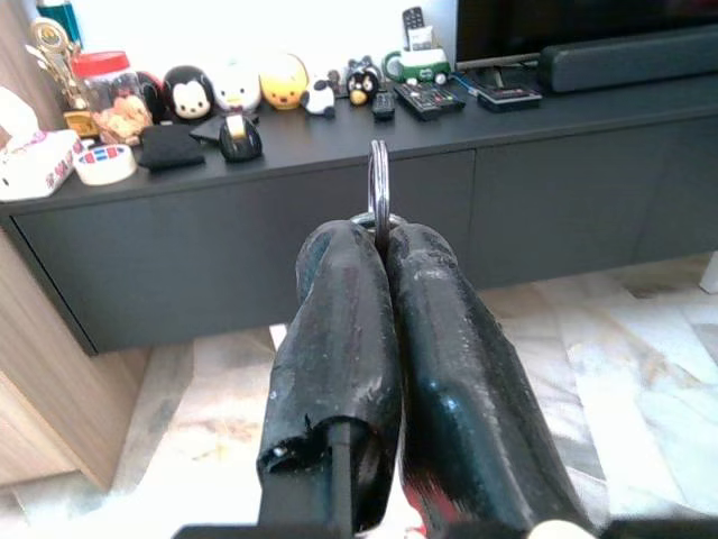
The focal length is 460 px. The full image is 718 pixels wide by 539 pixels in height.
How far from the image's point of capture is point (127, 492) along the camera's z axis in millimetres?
901

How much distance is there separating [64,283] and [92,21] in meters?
0.56

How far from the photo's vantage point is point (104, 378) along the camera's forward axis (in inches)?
37.68

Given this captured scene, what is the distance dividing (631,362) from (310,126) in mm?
894

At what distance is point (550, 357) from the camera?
3.497 feet

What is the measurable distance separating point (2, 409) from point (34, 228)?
299 mm

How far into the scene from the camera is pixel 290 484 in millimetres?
61

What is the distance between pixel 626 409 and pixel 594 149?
1.796 feet

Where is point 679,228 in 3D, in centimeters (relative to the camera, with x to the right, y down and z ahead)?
(67.6, -7.4, 93.4)

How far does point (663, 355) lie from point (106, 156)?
124.2 cm

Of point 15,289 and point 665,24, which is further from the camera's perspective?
point 665,24

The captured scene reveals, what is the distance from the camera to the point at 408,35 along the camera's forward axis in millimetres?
1011

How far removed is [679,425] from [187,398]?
3.526 feet

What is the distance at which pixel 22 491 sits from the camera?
0.92 m

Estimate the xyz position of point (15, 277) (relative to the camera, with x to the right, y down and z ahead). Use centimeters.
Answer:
(-57.7, 2.4, 75.7)

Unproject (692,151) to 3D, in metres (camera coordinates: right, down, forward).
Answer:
(0.630, -0.212, 0.836)

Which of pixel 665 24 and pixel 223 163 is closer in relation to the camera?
pixel 223 163

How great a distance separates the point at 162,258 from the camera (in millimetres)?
818

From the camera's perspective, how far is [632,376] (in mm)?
1001

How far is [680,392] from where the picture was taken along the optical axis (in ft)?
3.15

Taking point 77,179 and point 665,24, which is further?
point 665,24
